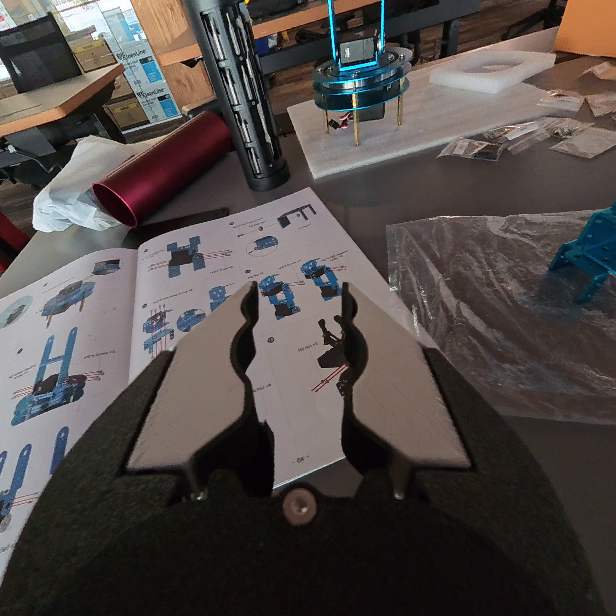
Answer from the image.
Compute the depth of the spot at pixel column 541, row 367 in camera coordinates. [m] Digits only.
0.171
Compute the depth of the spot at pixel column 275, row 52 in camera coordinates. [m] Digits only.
1.037
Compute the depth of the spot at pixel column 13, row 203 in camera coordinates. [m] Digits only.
2.812
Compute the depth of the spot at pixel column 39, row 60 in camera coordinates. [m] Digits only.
1.711
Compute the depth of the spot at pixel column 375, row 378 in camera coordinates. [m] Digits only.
0.082
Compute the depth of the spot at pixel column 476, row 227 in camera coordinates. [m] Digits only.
0.249
